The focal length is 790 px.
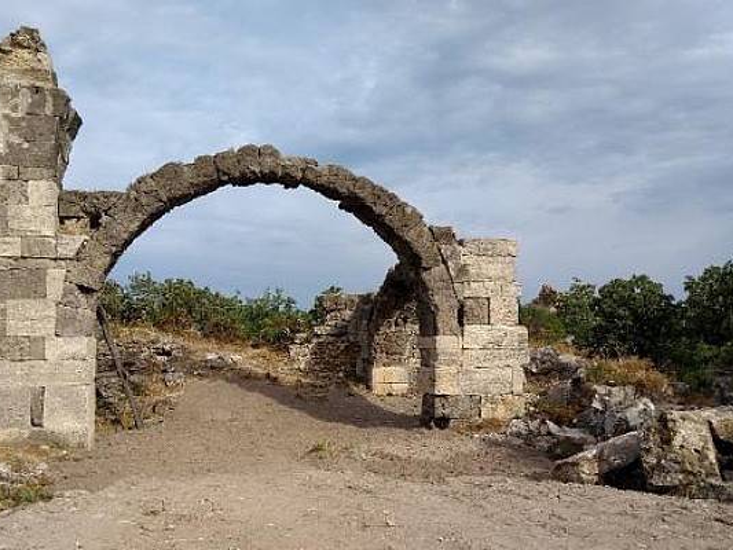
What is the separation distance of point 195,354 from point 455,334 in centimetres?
638

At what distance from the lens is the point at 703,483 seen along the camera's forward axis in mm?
7028

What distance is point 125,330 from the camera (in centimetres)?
1511

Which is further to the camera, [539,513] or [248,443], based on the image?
[248,443]

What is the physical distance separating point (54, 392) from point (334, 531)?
187 inches

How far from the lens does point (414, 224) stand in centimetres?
1066

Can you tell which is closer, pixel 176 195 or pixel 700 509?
pixel 700 509

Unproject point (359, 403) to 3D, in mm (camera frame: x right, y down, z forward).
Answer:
(-123, 2248, 13896)

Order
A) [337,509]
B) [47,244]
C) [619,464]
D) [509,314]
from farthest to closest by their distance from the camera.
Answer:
[509,314] > [47,244] > [619,464] > [337,509]

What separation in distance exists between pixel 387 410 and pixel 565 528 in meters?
7.72

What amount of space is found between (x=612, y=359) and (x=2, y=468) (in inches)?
446

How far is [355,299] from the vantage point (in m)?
17.2

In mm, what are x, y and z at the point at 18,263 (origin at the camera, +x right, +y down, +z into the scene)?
(-4012, -135, 9020)

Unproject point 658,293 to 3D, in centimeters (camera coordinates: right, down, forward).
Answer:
(604, 39, 1672)

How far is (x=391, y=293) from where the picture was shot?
15153 millimetres

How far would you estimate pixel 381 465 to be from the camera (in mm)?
8465

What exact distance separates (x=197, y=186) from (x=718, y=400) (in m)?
7.17

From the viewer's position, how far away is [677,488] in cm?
707

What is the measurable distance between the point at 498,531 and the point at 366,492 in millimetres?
1589

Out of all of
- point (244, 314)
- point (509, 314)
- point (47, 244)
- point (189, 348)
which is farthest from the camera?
point (244, 314)

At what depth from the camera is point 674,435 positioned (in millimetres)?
7289

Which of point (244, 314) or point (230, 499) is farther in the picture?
point (244, 314)

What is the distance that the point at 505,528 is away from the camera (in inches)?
231
